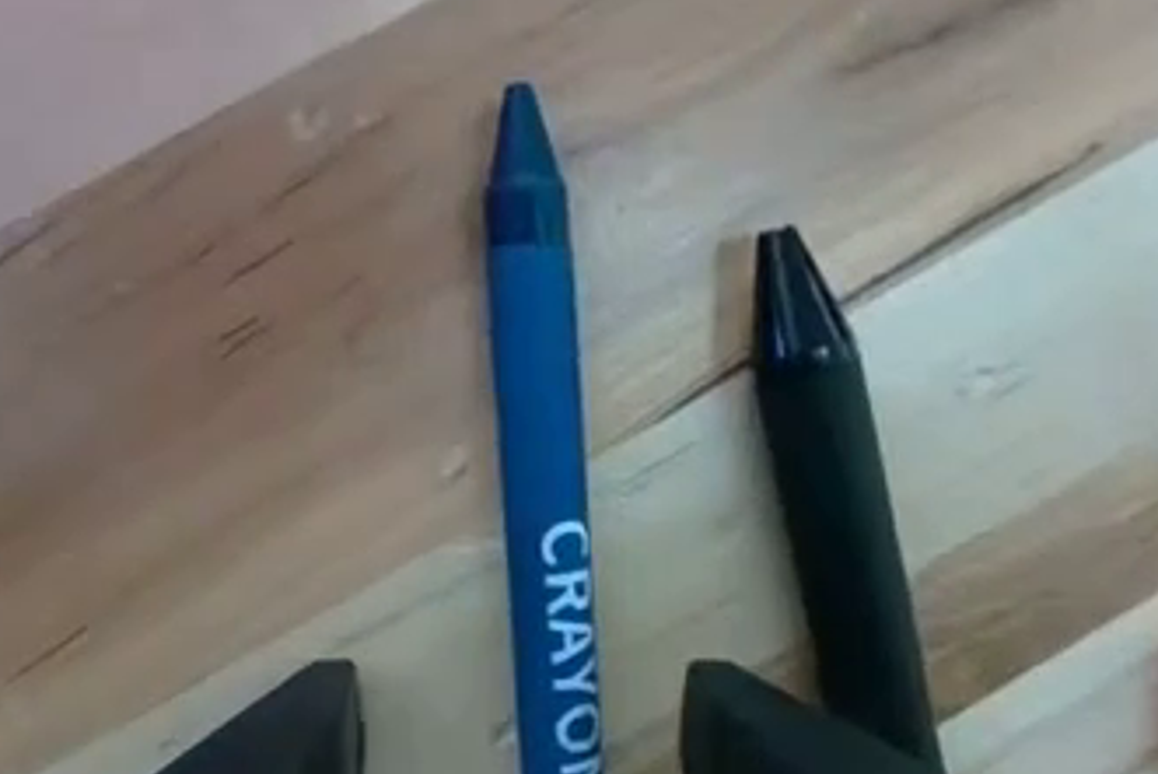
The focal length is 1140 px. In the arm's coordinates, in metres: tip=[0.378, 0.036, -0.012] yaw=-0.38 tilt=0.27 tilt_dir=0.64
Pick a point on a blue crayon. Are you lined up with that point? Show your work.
Blue crayon: at (537, 583)
Going straight down, the gripper lands at: (536, 719)
Offset right in the picture: about 0.000 m
Offset up in the picture: about 0.013 m
Picture right, in the arm's axes = (cos(yaw), sin(yaw)) = (cos(-0.38), sin(-0.38)) = (0.929, -0.371)
Picture up, in the arm's axes = (-sin(yaw), cos(yaw)) = (0.371, 0.929)
Move = offset right * picture right + offset up * picture up = 0.000 * (0.929, -0.371) + 0.013 * (0.371, 0.929) = (0.005, 0.012) m
Goal = tip + move = (0.378, 0.036) + (0.005, 0.012) = (0.383, 0.048) m
Length of the move = sqrt(0.005^2 + 0.012^2) = 0.013 m
Lined up (within 0.02 m)? 0.013 < 0.02, so yes
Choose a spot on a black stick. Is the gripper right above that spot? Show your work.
Black stick: at (827, 457)
Going straight down, the gripper lands at: (536, 719)
Offset right in the picture: about 0.029 m
Offset up in the picture: about 0.024 m
Picture right, in the arm's axes = (cos(yaw), sin(yaw)) = (cos(-0.38), sin(-0.38)) = (0.929, -0.371)
Picture up, in the arm's axes = (-sin(yaw), cos(yaw)) = (0.371, 0.929)
Move = offset right * picture right + offset up * picture up = 0.029 * (0.929, -0.371) + 0.024 * (0.371, 0.929) = (0.036, 0.012) m
Goal = tip + move = (0.378, 0.036) + (0.036, 0.012) = (0.414, 0.048) m
Length of the move = sqrt(0.036^2 + 0.012^2) = 0.038 m
Lined up (within 0.02 m)? 0.038 >= 0.02, so no
